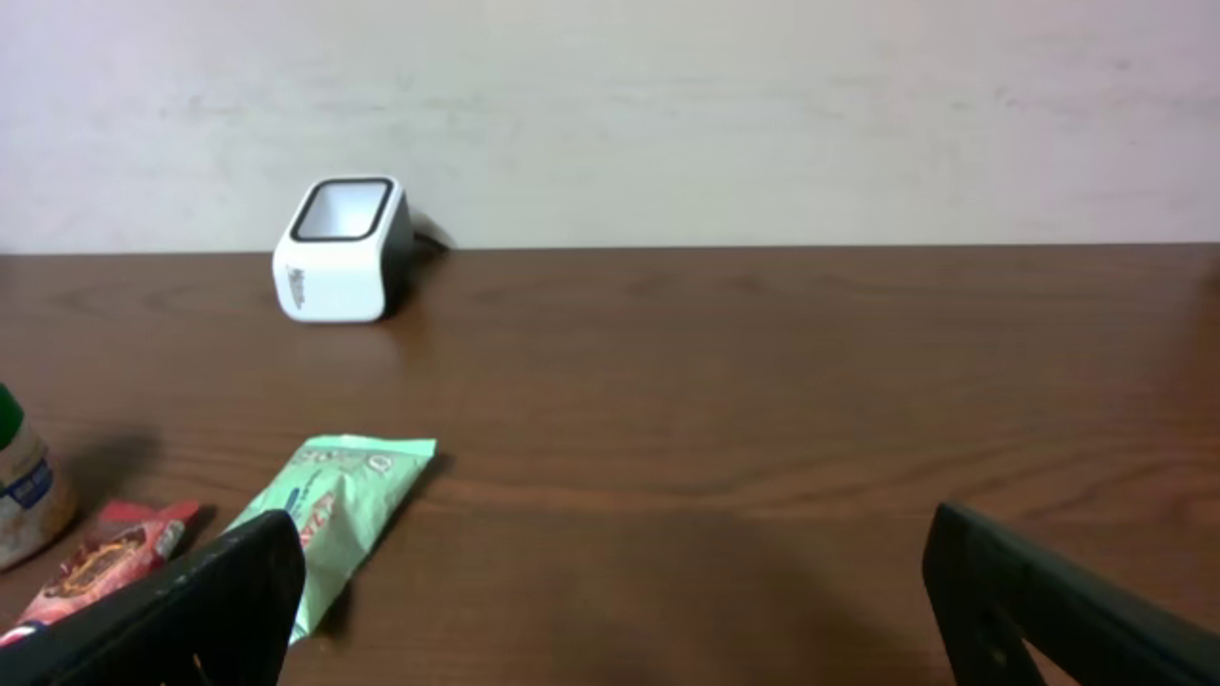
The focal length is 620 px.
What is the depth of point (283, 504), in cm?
29.0
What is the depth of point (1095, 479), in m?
0.321
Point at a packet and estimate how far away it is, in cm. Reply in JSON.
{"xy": [334, 500], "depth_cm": 28.6}
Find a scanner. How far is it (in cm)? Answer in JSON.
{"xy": [345, 252], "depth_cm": 46.2}
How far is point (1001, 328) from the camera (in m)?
0.450
